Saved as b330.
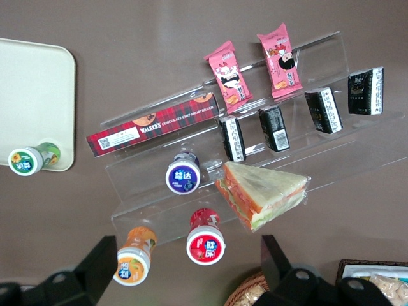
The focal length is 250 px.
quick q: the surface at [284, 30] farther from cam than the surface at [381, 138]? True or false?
false
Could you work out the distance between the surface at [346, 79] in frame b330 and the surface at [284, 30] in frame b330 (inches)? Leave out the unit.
6.4
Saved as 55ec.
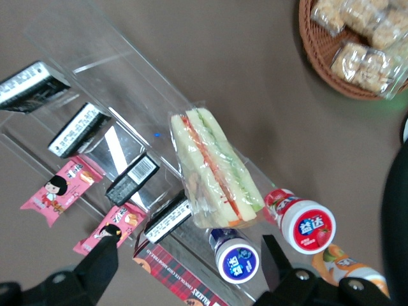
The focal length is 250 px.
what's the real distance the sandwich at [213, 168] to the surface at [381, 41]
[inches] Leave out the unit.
15.3
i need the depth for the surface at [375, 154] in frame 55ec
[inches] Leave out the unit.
20.6
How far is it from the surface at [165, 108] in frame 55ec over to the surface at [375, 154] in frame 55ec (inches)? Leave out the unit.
17.7
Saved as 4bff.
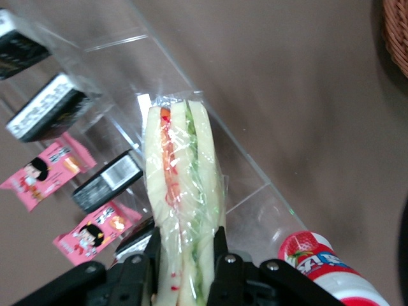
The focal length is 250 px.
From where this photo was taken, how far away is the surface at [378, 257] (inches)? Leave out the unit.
15.3
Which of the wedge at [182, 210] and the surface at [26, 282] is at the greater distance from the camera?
surface at [26, 282]
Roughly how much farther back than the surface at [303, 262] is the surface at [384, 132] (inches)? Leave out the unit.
6.6
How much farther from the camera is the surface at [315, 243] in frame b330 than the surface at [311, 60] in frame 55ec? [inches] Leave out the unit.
7.2
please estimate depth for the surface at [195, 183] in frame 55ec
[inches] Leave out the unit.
10.2
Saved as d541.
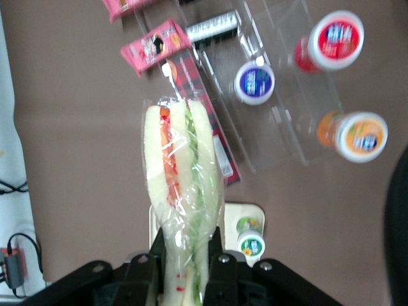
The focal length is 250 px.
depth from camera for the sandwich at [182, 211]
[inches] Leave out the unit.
5.6
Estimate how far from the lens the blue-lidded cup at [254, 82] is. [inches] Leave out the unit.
13.4
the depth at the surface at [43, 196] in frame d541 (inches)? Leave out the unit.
23.1
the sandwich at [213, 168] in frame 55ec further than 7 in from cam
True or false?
true
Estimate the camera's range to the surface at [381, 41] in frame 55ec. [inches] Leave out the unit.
16.1
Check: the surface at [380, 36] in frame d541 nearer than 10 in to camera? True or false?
false
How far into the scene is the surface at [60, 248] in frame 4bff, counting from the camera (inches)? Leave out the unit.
13.0
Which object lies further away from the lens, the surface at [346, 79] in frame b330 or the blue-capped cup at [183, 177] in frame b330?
surface at [346, 79] in frame b330
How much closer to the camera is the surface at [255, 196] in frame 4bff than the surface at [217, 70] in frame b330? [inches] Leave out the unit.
3.2
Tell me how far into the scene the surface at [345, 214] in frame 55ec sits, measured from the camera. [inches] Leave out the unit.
20.8
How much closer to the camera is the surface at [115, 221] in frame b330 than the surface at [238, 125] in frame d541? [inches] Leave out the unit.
3.3
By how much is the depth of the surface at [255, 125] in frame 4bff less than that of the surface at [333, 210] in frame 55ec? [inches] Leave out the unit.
6.4
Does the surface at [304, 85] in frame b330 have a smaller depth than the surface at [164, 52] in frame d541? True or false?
false
